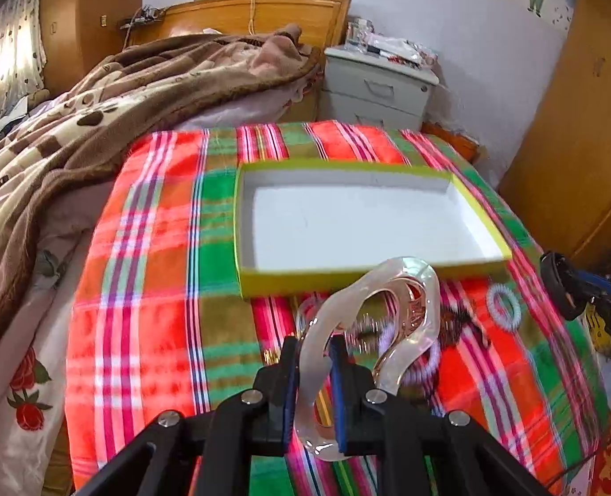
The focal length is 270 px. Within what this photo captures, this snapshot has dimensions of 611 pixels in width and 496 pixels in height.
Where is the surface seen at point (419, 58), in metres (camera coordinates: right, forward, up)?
(0.435, 0.815, 0.764)

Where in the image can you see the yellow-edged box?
(245,216)

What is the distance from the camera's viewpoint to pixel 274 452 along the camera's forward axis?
57 mm

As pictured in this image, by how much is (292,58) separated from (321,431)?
98.1cm

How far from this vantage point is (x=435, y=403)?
0.526 feet

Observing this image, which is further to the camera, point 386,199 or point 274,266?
point 386,199

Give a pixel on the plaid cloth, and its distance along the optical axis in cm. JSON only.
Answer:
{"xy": [138, 278], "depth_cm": 20.6}

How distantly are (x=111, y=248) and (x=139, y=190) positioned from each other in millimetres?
89

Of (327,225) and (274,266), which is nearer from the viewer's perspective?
(274,266)

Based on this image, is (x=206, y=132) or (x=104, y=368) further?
(x=206, y=132)

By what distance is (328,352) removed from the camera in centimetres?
10.0

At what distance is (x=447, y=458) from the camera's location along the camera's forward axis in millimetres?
47

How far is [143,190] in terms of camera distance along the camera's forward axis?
280mm

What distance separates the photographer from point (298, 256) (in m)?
0.24

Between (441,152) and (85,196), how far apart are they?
0.61 m

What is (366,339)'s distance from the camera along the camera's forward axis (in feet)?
0.64

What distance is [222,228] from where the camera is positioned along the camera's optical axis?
256 millimetres

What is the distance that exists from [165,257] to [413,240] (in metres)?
0.24

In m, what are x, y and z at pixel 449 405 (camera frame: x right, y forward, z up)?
(0.110, 0.159, -0.116)
